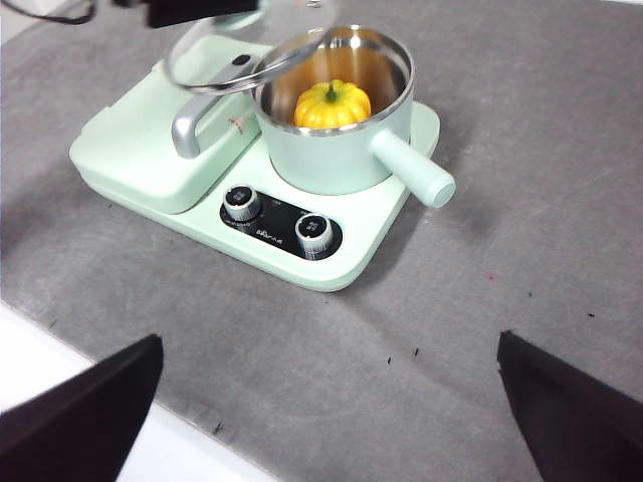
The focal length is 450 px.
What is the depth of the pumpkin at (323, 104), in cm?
46.8
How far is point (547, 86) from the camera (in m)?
0.595
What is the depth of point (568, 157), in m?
0.523
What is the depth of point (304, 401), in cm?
39.8
